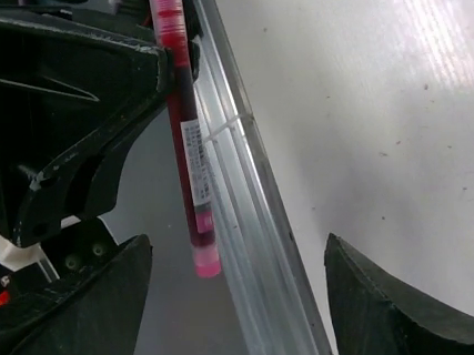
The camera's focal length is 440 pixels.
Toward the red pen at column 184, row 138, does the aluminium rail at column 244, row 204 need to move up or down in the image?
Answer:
Up
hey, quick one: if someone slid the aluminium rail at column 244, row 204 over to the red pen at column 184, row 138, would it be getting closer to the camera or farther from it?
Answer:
Closer
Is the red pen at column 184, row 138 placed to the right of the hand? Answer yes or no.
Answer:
No
